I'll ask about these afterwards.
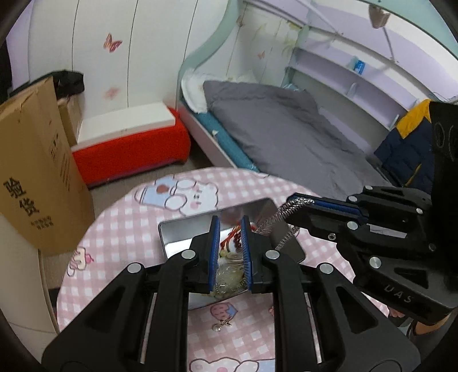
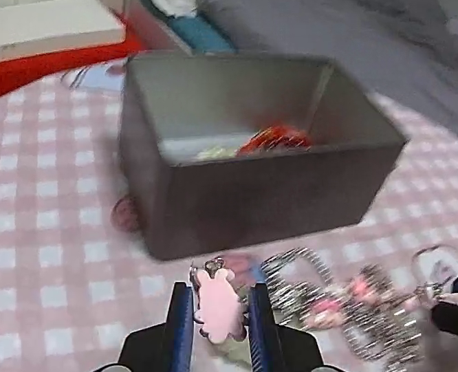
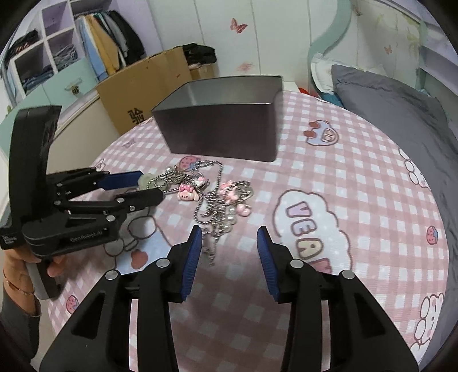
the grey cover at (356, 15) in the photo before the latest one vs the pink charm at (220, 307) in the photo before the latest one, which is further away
the grey cover
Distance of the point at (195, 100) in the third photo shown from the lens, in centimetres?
21.1cm
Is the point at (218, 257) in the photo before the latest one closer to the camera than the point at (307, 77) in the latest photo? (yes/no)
yes
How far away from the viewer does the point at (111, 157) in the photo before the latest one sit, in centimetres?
26.1cm
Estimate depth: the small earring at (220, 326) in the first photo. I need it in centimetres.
15.3cm
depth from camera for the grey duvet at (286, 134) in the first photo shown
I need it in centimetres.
93.6cm
